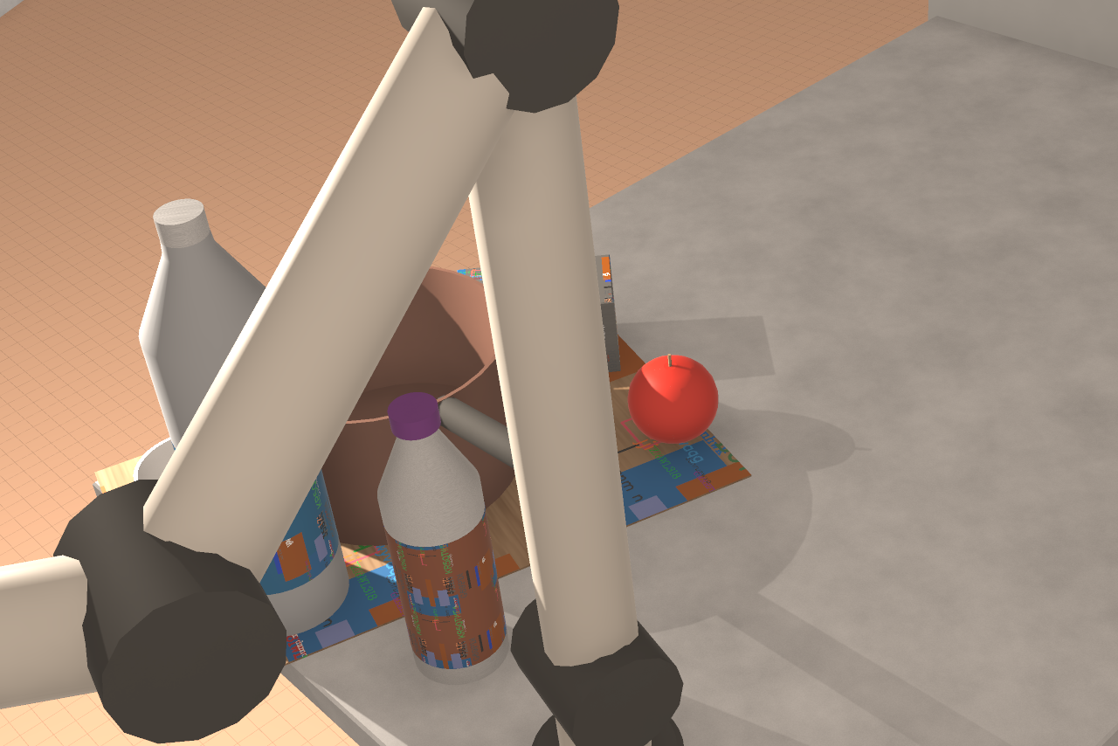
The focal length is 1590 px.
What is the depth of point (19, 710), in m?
2.127
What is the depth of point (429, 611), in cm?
99.4
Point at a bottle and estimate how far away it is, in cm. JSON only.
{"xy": [440, 549], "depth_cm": 96.2}
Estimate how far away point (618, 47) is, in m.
3.603
